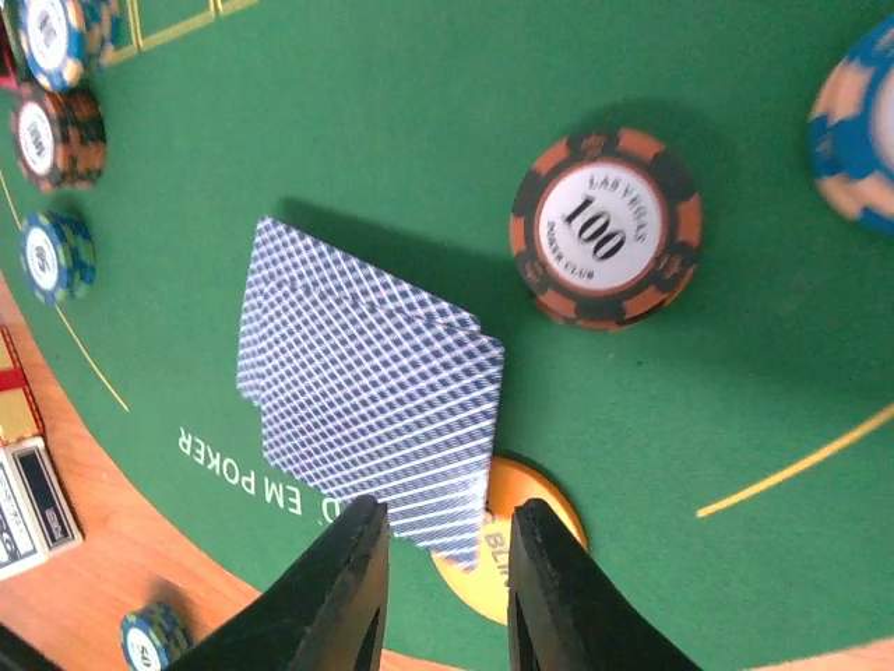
The way the chip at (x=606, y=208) must go, vertically in the frame, to land at the card is down.
Which way the card moves to reach the chip, left or right in the image: right.
